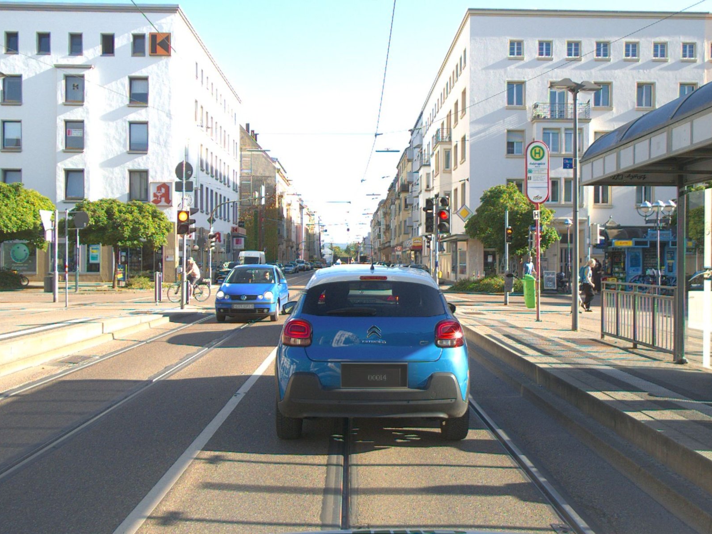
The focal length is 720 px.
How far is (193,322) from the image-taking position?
742 inches

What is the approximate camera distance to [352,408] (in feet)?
18.9

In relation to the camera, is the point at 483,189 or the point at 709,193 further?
the point at 483,189

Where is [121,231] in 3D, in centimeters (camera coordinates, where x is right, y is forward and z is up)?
(-1245, 3844, 180)

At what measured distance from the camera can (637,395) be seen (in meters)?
6.50

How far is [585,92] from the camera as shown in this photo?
46.2 ft

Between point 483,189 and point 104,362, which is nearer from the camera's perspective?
point 104,362

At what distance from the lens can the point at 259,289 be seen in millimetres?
18946

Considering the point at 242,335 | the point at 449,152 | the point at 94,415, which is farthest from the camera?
the point at 449,152

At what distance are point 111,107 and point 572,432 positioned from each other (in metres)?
47.8

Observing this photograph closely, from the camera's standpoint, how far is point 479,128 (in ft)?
161

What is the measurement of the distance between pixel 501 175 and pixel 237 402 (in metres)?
43.5

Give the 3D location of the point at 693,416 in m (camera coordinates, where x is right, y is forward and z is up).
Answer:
(2.64, 5.57, -1.11)

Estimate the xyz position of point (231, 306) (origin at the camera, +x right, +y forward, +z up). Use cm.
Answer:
(-323, 1867, -98)

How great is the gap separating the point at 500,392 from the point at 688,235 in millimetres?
3211

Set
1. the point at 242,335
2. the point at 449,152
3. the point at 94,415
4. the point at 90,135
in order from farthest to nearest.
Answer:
the point at 449,152, the point at 90,135, the point at 242,335, the point at 94,415

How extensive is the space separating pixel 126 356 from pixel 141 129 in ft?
131

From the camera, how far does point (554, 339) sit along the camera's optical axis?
1165 centimetres

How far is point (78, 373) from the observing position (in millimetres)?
10154

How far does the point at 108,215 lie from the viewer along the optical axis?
134 feet

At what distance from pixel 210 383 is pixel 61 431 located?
8.21 ft

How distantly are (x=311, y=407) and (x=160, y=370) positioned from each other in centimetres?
520

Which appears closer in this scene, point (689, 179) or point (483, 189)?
point (689, 179)
